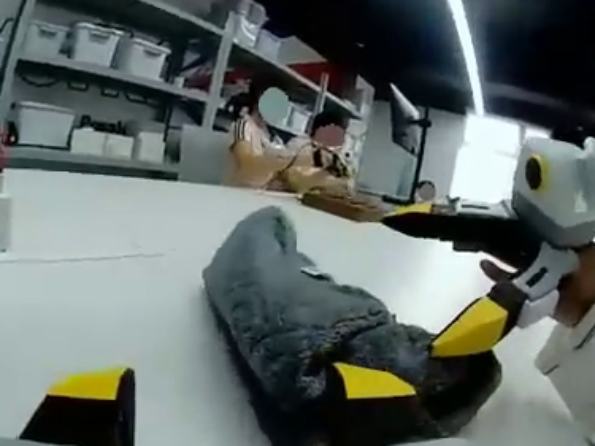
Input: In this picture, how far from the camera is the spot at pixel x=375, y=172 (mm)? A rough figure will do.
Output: It's about 5368 mm away.
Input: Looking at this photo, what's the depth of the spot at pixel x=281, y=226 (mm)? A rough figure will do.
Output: About 314 mm from the camera.
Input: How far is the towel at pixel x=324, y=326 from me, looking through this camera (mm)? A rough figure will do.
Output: Depth: 168 mm.
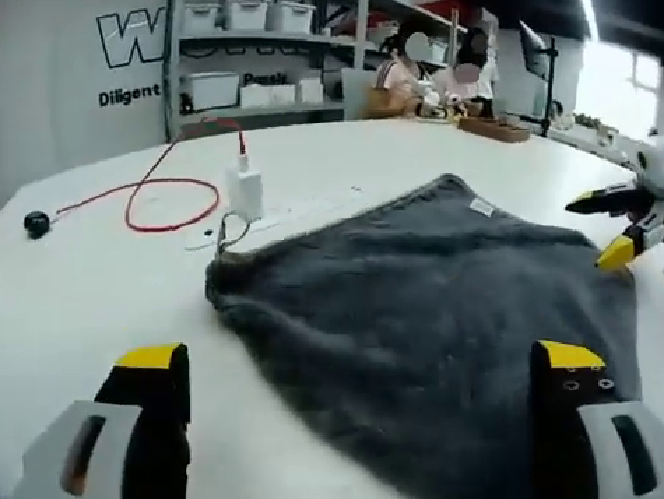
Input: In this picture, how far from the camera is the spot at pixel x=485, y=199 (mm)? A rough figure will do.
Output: It's about 417 mm away.
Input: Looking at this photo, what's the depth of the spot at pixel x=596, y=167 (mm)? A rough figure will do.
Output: About 486 mm from the camera.
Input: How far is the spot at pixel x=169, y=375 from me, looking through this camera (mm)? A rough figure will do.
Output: Depth: 83 mm.
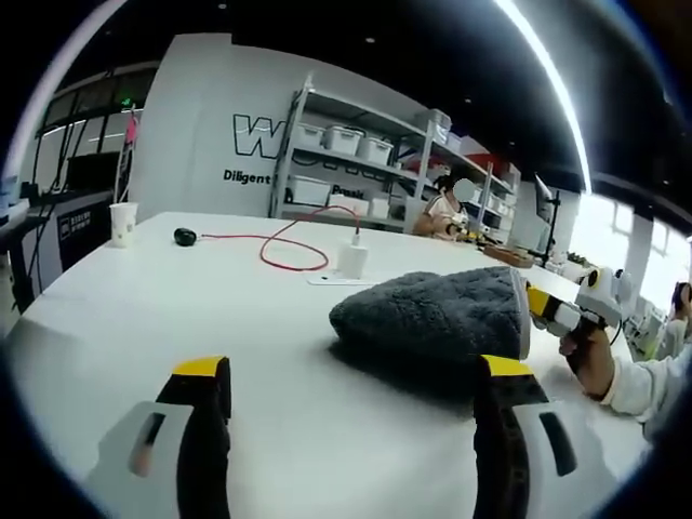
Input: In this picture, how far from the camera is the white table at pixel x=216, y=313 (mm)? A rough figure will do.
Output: It's about 216 mm away.
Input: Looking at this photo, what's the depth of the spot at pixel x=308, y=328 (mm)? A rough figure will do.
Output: About 237 mm from the camera.
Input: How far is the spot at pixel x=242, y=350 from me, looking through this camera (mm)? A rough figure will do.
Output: Depth: 175 mm.
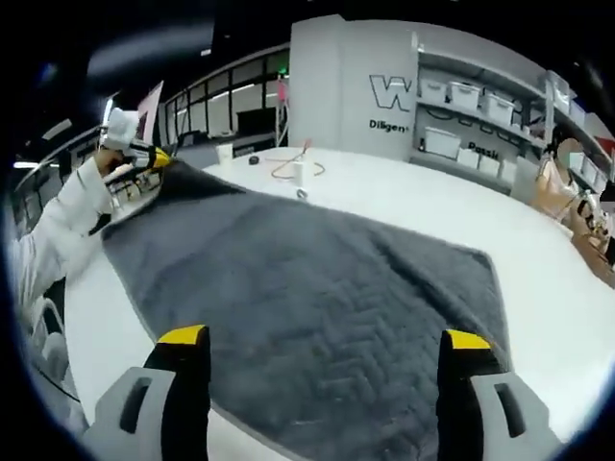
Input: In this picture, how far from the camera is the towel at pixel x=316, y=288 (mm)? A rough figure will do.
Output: It's about 210 mm away.
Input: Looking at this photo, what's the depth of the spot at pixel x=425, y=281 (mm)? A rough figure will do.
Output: About 204 mm from the camera.
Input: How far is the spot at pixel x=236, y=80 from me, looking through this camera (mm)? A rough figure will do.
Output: Depth: 2865 mm.
